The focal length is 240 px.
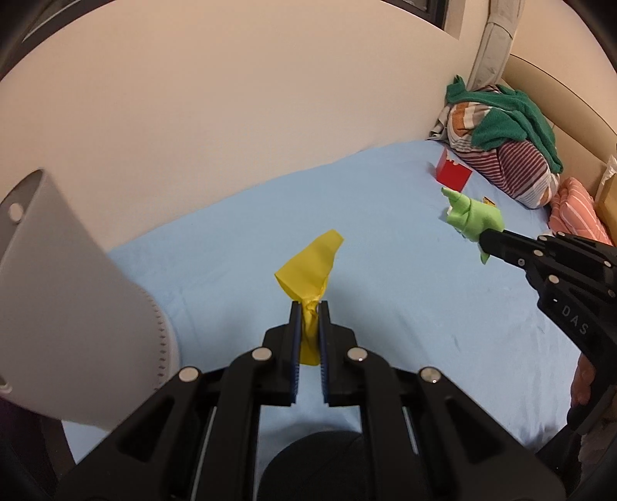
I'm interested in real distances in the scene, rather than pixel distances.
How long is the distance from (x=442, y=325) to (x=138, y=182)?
586mm

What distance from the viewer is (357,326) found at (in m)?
0.329

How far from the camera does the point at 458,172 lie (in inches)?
20.97

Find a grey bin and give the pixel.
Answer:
(58,308)

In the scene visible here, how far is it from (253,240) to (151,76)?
0.348 m

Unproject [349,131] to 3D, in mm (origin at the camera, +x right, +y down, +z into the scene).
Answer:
(106, -321, 576)

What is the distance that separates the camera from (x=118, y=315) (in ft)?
0.536

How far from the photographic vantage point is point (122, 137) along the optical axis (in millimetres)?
265

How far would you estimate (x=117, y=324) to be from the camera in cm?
15.7

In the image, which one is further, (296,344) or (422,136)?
(422,136)

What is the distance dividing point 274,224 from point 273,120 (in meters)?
0.219

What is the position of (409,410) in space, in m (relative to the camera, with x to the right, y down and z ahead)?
(0.034, 0.055, 0.063)

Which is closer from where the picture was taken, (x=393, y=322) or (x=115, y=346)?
(x=115, y=346)

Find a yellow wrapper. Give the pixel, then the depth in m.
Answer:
[311,270], 0.129 m

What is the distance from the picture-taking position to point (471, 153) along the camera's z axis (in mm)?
669

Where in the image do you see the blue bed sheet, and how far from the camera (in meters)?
(386,301), 0.357 meters

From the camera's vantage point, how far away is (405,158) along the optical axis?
660 mm

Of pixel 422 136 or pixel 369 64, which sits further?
pixel 422 136

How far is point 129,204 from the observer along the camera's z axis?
353mm

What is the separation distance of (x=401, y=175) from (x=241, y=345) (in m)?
0.563
